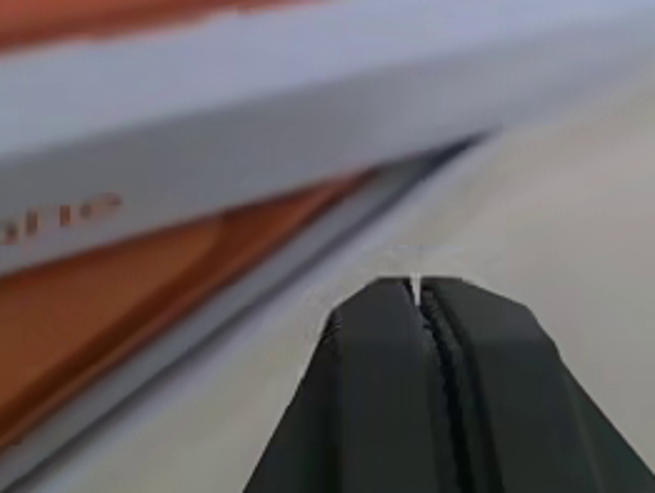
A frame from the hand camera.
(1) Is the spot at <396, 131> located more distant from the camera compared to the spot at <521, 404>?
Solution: Yes
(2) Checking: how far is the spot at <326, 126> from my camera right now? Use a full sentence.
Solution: The camera is separated from the spot at <326, 126> by 10.8cm.
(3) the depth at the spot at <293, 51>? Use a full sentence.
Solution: The camera sees the spot at <293, 51> at a depth of 10.0cm.
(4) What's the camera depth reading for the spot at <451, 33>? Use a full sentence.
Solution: The spot at <451, 33> is at a depth of 10.6cm.
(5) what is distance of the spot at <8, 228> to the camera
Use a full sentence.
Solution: The camera sees the spot at <8, 228> at a depth of 10.0cm.
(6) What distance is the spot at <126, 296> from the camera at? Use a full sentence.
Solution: The depth of the spot at <126, 296> is 11.2cm.
